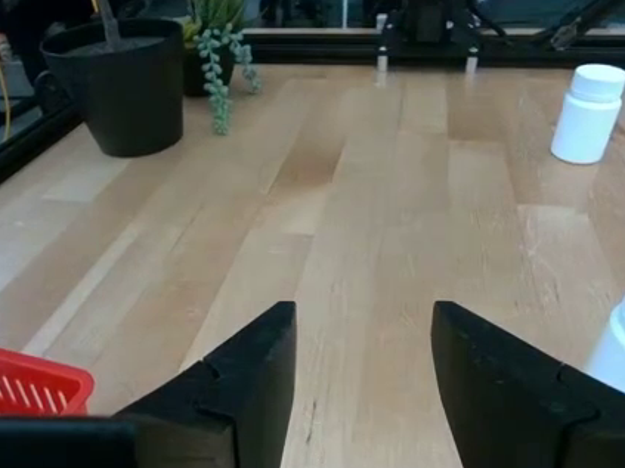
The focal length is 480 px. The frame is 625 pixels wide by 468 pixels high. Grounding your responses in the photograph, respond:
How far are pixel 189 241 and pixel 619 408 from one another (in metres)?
0.297

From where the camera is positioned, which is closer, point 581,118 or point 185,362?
point 185,362

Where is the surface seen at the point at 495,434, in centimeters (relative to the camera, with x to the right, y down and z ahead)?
(2.8, 3.1, 7.4)

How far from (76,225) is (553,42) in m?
0.537

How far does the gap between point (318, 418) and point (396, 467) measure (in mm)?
40

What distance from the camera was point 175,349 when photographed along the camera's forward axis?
0.830 feet

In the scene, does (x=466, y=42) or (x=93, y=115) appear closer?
(x=93, y=115)

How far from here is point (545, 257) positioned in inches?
11.75

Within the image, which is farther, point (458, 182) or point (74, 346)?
point (458, 182)

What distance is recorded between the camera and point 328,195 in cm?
36.8

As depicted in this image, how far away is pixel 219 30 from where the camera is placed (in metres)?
0.513

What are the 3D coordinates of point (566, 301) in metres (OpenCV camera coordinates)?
(0.142, 0.038, 0.267)

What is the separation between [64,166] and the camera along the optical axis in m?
0.429

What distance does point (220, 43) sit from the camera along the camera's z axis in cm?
51.1

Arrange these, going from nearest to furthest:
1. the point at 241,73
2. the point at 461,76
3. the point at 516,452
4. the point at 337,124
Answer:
1. the point at 516,452
2. the point at 337,124
3. the point at 461,76
4. the point at 241,73

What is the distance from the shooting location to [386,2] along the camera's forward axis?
601 mm

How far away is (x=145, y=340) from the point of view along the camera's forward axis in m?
0.259

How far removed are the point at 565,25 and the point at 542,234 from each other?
35.2 centimetres

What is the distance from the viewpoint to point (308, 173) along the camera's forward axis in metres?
0.396

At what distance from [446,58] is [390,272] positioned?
0.378 metres

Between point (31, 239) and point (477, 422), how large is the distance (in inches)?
13.64

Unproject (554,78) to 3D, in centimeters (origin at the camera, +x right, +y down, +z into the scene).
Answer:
(27.1, -17.3, 53.7)

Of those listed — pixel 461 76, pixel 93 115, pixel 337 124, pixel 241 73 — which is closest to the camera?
pixel 93 115
